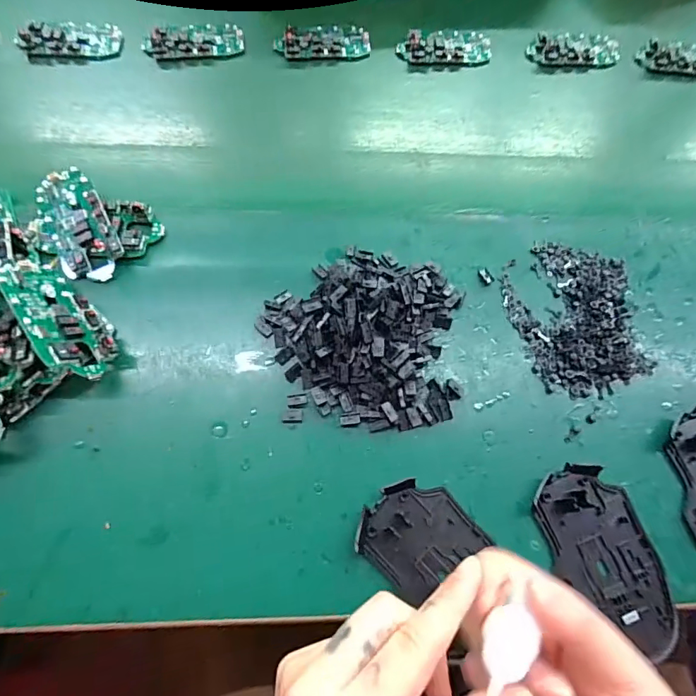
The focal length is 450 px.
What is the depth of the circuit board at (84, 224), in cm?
34.8
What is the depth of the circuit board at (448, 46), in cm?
47.0
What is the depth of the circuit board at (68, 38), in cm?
44.5
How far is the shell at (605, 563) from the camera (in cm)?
28.6
